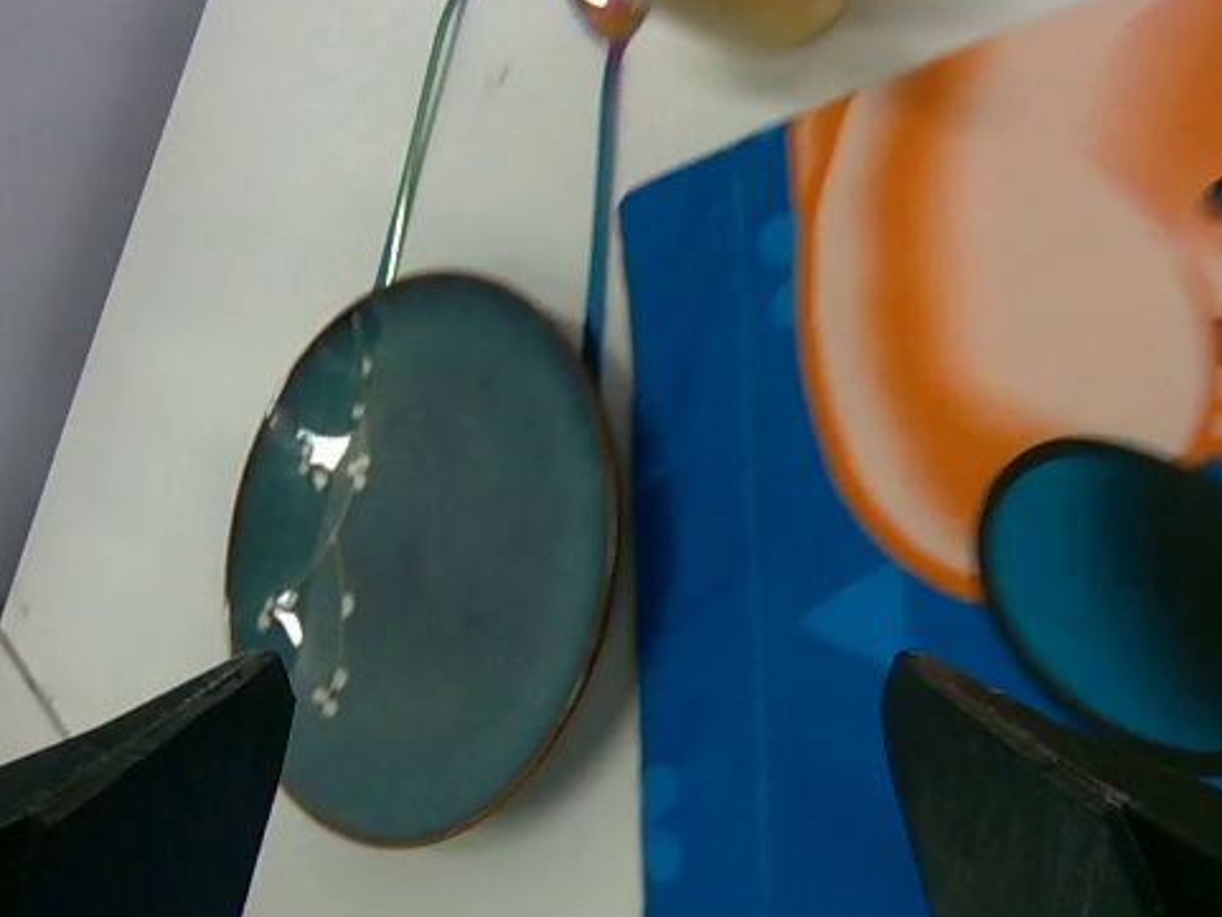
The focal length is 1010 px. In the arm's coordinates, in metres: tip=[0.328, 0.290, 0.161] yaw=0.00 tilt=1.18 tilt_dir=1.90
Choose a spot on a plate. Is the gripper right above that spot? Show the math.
Plate: pixel (423, 547)
Where the gripper would land: (937, 701)
Gap right in the picture ≈ -0.194 m
Gap up in the picture ≈ 0.063 m
Picture right, in the arm's axes = (cos(yaw), sin(yaw)) = (cos(0.00), sin(0.00)) = (1.000, 0.000)
Picture up, in the arm's axes = (-sin(yaw), cos(yaw)) = (0.000, 1.000)
Move = gap right × picture right + gap up × picture up = -0.194 × (1.000, 0.000) + 0.063 × (0.000, 1.000) = (-0.194, 0.063) m
Goal = tip + move = (0.328, 0.290) + (-0.194, 0.063) = (0.134, 0.353) m
Distance to move = √((-0.194)² + 0.063²) = 0.204 m
Lined up (within 0.02 m)? 0.204 ≥ 0.02, so no
